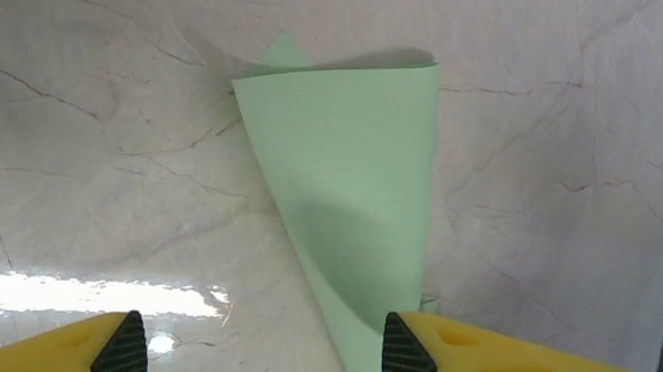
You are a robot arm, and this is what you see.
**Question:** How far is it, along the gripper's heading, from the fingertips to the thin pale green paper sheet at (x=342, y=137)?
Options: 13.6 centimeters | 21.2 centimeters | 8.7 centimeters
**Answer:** 8.7 centimeters

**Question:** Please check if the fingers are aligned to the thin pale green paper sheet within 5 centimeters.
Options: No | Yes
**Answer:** Yes

